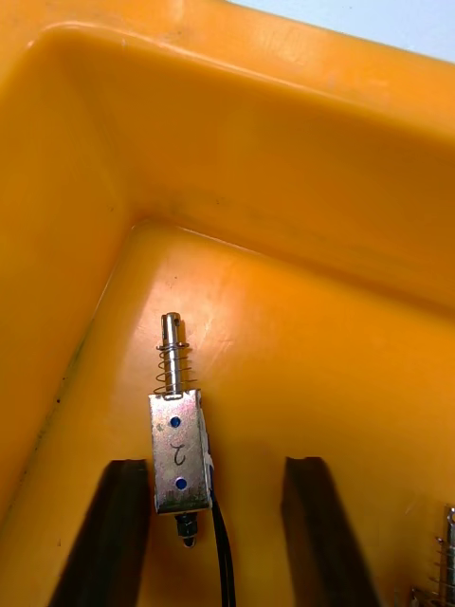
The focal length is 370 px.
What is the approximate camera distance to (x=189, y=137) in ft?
0.269

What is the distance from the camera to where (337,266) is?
11.5 centimetres

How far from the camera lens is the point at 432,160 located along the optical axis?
6.4 cm

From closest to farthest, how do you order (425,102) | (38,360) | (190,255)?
(425,102), (38,360), (190,255)

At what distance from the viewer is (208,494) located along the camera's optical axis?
0.094 metres

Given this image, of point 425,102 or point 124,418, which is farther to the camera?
point 124,418

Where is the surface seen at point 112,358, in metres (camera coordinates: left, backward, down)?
(0.033, -0.117, 0.020)

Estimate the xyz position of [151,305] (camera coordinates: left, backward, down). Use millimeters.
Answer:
(22, -121, 4)

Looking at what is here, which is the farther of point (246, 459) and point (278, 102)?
point (246, 459)

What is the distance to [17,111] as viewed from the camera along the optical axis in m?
0.068

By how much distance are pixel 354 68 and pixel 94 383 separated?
0.341ft

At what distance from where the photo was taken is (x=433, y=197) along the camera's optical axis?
0.238 ft

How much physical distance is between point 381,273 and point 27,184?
0.311ft

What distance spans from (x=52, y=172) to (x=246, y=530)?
10.7 cm

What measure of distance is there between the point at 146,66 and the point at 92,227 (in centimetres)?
4.9

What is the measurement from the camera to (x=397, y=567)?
0.334 feet

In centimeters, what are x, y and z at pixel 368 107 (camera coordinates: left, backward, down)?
(-2.5, -6.1, -3.1)

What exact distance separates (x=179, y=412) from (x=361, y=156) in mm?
74

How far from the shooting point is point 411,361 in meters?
0.115

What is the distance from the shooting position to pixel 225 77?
6.4 cm

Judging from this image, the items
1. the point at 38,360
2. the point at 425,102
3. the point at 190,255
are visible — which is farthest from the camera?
the point at 190,255

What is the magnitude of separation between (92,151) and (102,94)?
0.053 feet

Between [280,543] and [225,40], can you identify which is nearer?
[225,40]
